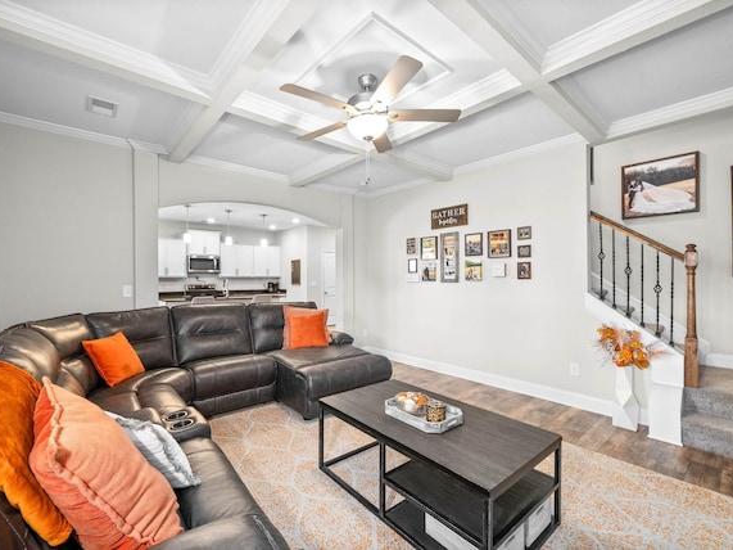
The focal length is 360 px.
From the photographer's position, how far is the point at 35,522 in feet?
2.60

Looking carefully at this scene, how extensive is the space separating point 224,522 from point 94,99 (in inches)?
126

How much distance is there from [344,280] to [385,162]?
2.09 m

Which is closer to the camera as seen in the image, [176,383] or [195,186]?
[176,383]

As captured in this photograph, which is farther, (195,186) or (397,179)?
(397,179)

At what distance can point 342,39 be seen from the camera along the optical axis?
2.10 metres

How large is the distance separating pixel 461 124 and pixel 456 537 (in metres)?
3.06

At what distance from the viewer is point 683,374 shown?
279 centimetres

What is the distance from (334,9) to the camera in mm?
1865

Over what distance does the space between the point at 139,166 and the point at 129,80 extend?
1.56m

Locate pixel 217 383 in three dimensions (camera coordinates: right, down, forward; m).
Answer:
(-1.26, 0.92, 2.97)

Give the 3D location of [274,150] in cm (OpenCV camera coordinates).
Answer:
(-102, -136, 388)

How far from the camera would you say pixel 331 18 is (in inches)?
76.0

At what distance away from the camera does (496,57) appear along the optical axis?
6.97 ft

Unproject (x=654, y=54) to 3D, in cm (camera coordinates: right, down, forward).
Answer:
(179, -138, 228)

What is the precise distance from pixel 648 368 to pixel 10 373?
155 inches

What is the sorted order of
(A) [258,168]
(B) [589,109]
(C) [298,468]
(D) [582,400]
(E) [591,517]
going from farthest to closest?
(A) [258,168] > (D) [582,400] > (B) [589,109] > (C) [298,468] > (E) [591,517]

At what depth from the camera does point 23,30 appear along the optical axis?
1836 millimetres

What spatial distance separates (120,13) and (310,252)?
690cm

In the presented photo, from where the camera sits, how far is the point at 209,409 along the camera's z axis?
117 inches

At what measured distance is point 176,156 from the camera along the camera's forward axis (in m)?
3.63

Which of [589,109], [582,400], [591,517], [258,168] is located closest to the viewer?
[591,517]

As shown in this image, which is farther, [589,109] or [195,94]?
[589,109]
